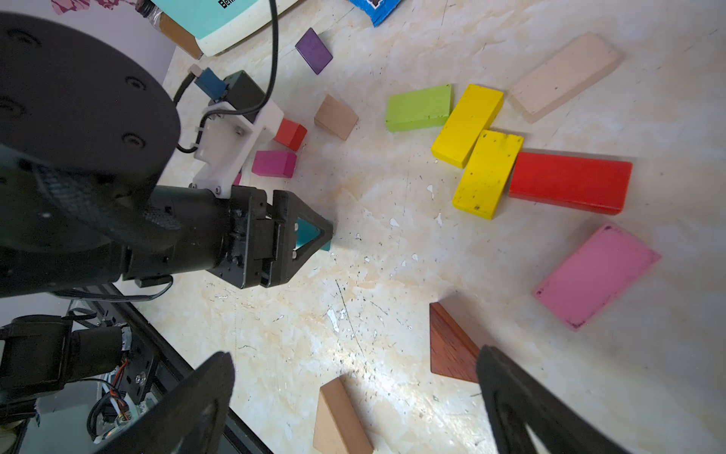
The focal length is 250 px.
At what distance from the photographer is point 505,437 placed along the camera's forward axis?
81 mm

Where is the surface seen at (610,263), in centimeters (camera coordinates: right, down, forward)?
(15.2, 2.5, 15.1)

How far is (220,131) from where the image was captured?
0.19 m

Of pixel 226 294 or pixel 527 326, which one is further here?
pixel 226 294

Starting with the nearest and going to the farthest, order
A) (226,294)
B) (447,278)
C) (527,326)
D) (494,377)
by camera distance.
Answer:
(494,377) < (527,326) < (447,278) < (226,294)

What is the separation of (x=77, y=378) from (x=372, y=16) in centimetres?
58.4

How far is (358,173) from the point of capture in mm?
271

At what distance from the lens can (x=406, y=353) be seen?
0.688 feet

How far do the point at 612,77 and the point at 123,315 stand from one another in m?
0.67

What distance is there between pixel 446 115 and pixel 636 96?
122mm

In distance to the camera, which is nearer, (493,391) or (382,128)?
(493,391)

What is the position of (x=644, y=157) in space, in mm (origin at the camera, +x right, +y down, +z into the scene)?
(189, -37, 165)

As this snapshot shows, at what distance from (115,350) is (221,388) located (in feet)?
1.46

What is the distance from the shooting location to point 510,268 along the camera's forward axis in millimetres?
188

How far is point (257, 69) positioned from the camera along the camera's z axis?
405 millimetres

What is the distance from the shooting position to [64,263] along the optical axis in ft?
0.40

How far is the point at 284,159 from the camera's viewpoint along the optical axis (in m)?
0.31

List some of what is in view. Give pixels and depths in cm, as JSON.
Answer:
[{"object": "tan triangle", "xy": [337, 420], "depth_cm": 20.0}, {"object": "red block", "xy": [569, 182], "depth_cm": 16.9}, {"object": "purple block", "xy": [313, 49], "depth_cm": 32.4}, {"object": "brown triangle", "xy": [449, 346], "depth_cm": 16.9}, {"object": "green block", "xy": [418, 107], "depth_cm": 23.6}, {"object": "pink block", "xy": [596, 274], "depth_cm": 15.3}]
